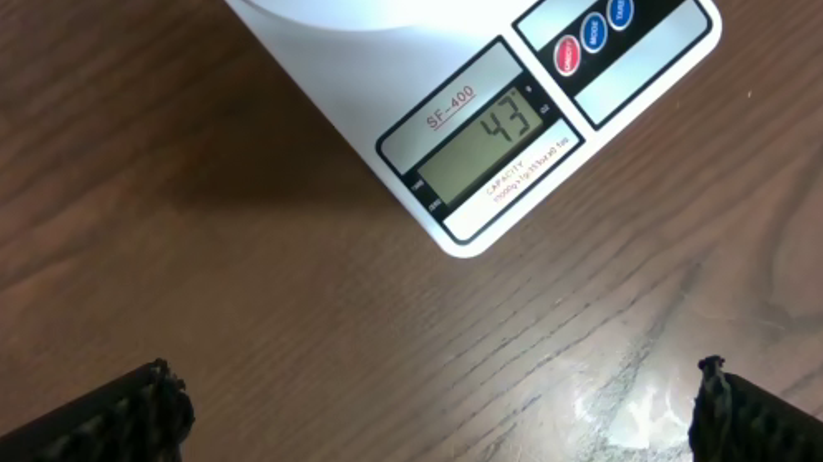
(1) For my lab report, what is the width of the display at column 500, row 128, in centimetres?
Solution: approx. 1.9 cm
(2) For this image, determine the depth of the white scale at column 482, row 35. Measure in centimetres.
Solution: approx. 21.3 cm
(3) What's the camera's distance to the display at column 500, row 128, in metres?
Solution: approx. 0.217 m
